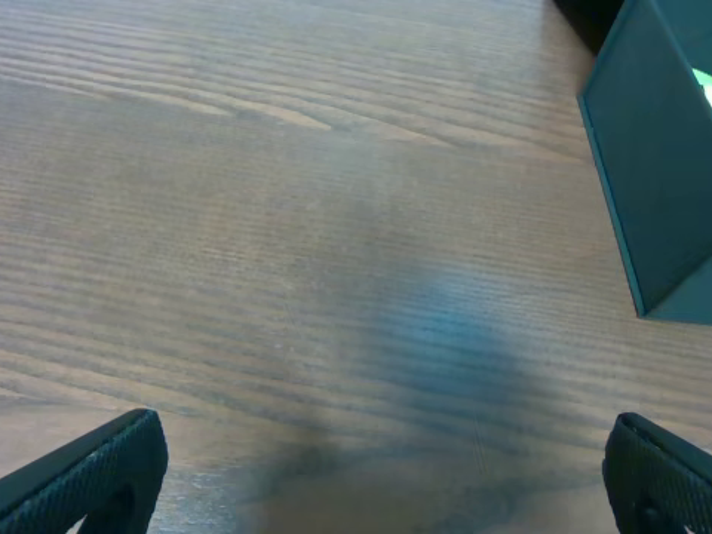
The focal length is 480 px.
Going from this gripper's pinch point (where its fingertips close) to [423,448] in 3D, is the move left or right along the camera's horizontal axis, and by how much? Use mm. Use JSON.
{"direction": "right", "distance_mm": 23}

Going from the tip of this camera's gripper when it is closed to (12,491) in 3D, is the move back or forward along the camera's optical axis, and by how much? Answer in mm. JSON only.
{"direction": "back", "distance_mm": 31}

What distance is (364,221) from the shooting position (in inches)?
10.12

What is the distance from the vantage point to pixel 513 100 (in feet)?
1.07

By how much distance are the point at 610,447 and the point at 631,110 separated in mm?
232

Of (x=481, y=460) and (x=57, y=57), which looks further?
(x=57, y=57)

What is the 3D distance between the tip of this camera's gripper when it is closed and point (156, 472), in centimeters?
4.4

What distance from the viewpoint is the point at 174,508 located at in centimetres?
17.8

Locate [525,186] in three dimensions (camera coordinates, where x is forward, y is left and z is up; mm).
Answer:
(279, -100, 48)

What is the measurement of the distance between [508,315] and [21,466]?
20.9 centimetres

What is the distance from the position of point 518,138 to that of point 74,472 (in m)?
0.29

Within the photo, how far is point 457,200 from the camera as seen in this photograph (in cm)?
26.9

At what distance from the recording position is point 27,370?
204mm

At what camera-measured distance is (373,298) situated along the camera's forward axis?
231 millimetres

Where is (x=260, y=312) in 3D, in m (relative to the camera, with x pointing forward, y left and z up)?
(0.224, 0.044, -0.021)

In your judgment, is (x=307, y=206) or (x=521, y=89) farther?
(x=521, y=89)

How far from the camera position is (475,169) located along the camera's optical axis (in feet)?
0.93

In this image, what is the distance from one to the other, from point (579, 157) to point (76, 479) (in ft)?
1.00

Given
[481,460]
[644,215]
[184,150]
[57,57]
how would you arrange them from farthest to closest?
[57,57], [184,150], [644,215], [481,460]

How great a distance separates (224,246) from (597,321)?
0.19m

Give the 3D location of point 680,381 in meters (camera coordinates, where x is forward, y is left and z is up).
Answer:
(0.214, -0.151, -0.054)

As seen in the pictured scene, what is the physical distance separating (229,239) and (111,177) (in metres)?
0.08

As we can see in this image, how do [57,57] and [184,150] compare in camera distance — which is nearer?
[184,150]

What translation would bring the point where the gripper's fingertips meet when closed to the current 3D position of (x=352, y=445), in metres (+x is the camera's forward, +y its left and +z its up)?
(0.098, 0.006, -0.038)

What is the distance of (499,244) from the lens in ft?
0.83

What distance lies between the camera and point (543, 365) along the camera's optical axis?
21.6 cm

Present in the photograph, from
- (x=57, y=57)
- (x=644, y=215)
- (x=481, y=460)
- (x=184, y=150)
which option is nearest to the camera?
(x=481, y=460)
